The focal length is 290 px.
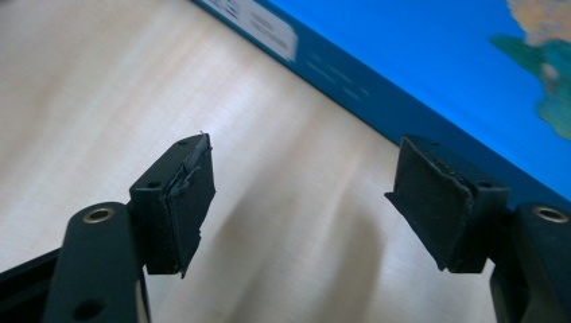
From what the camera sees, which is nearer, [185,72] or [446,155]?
[446,155]

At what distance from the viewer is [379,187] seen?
0.158 m

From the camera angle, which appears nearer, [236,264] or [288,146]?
[236,264]

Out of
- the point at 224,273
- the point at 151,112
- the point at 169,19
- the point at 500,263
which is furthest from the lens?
the point at 169,19

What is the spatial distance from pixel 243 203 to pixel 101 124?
88mm

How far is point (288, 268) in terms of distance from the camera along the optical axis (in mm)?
140

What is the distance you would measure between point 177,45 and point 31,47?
83 millimetres

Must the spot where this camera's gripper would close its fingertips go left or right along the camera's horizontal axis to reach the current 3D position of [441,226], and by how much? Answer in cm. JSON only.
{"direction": "right", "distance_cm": 3.2}

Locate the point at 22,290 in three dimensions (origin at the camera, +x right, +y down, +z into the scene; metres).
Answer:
(-0.055, 0.027, 0.061)

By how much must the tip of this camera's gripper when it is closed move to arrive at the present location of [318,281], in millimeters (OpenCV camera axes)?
(6, 55, 28)

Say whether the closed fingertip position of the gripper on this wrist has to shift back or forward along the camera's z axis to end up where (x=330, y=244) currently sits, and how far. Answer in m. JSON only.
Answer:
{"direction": "forward", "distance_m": 0.034}

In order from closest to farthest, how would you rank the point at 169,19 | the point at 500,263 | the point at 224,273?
the point at 500,263 < the point at 224,273 < the point at 169,19

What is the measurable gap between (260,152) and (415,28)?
0.114 metres

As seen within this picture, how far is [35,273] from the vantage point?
62 millimetres

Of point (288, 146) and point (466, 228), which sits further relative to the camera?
point (288, 146)

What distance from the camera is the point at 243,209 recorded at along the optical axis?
0.488 feet

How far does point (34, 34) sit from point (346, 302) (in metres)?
0.233

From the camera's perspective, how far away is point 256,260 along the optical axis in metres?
0.140

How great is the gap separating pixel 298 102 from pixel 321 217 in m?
0.069

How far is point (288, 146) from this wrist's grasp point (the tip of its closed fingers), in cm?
5.3

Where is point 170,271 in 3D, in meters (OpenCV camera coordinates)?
(-0.030, 0.029, 0.077)

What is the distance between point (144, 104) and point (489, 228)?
166 millimetres

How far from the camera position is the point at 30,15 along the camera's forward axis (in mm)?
180

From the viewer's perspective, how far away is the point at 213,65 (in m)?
0.179

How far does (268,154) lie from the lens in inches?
6.32

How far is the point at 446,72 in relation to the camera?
157mm

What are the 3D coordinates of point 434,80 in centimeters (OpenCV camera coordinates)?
(7.8, -4.3, 15.3)
